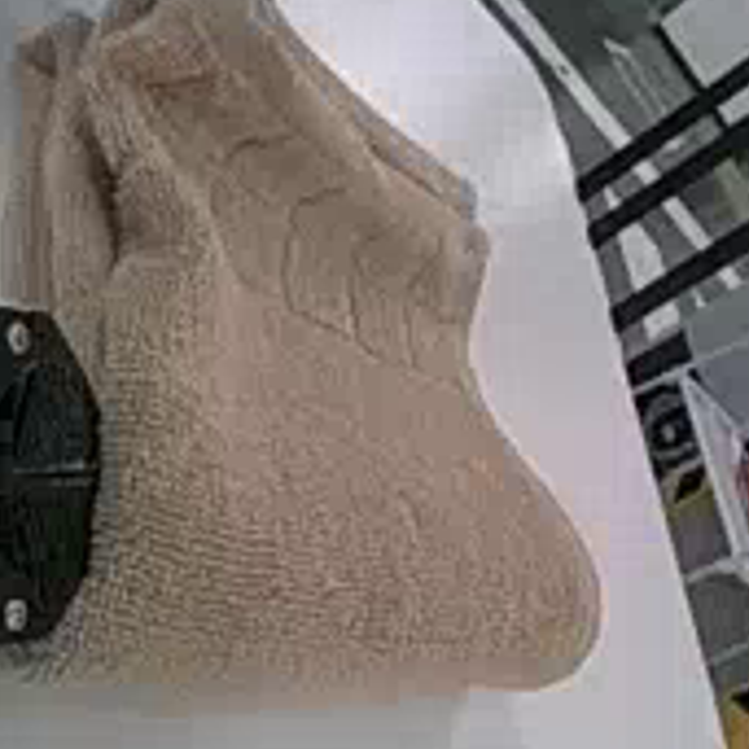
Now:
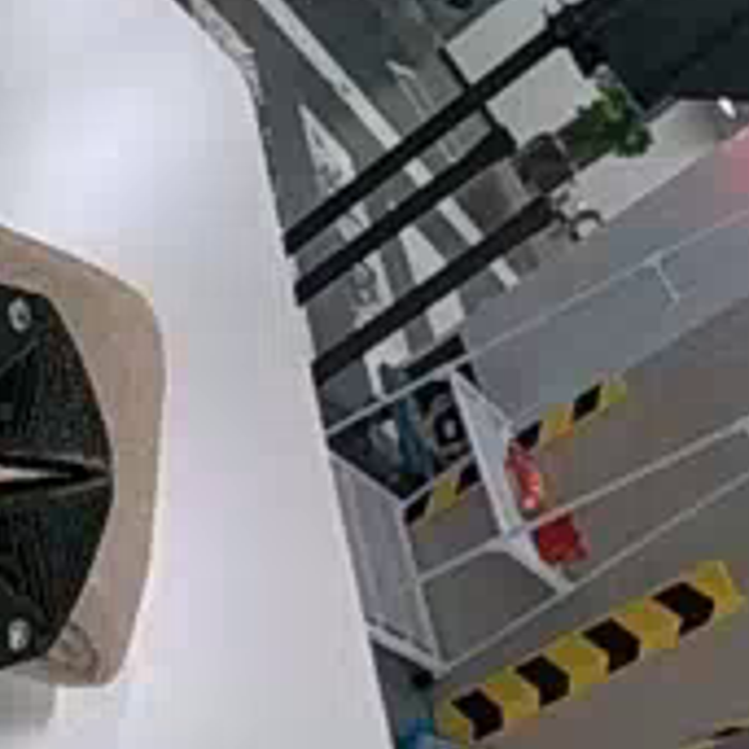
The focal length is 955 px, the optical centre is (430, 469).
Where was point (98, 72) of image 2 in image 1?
[428, 86]
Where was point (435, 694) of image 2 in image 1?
hidden
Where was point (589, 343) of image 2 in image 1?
out of view
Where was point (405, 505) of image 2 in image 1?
hidden
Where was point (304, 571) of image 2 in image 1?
[673, 687]
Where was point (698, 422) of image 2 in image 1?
out of view
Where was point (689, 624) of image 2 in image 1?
out of view
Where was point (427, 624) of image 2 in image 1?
hidden
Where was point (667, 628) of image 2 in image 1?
out of view
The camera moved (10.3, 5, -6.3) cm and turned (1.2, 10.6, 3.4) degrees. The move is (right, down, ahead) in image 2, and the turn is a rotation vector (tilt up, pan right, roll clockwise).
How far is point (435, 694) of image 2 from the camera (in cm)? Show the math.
In image 1: hidden, so can't triangulate
Depth: about 234.6 cm
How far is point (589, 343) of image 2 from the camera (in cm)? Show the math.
In image 1: out of view, so can't triangulate
Depth: about 256.9 cm
